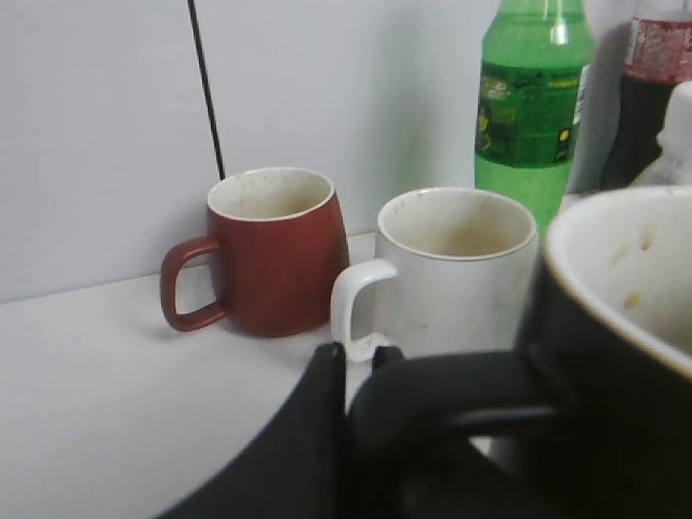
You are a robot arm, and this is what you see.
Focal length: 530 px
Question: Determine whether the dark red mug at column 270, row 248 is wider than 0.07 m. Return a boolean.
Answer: true

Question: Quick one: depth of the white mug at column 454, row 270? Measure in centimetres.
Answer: 24.8 cm

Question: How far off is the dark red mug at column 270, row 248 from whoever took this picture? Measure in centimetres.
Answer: 29.8 cm

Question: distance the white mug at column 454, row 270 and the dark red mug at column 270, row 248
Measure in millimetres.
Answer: 106 mm

